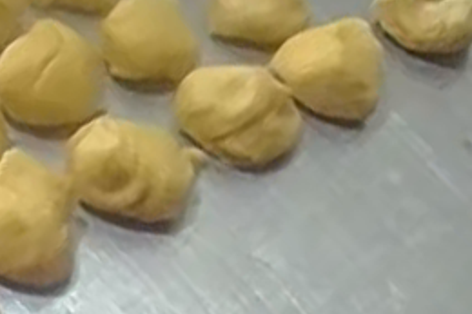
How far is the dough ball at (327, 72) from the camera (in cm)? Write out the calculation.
Edge pixels: (270, 70), (384, 70)
Real span ~ 4.6 cm
Span in pixels = 384 - 270 = 114 px
Focal length ~ 1140 px
Depth = focal length * real span / span in pixels = 1140 * 4.6 / 114 = 46.0 cm
